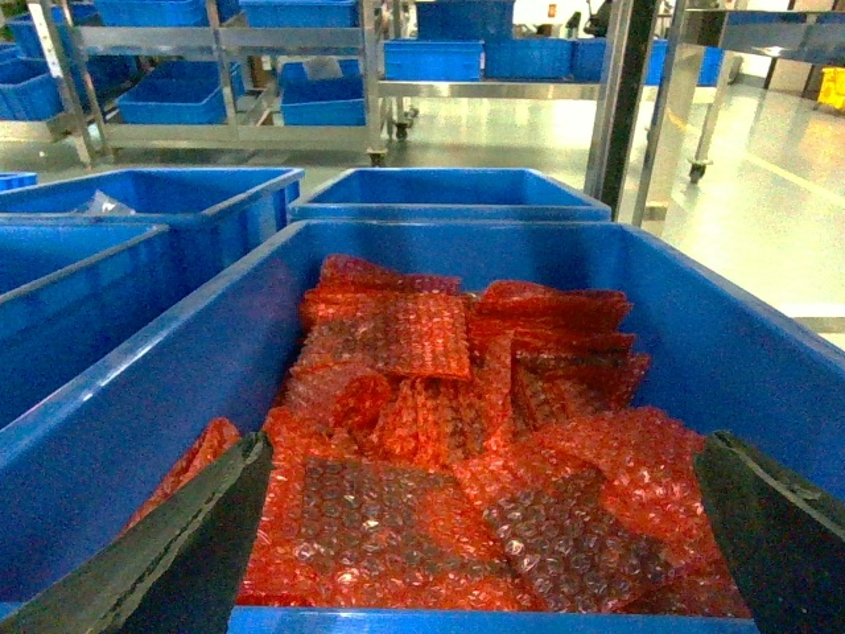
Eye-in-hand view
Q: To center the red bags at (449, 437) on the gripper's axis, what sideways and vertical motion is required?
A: It's 0.001 m to the left and 0.160 m down.
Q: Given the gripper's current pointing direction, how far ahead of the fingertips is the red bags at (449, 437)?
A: I'd say 0.181 m.
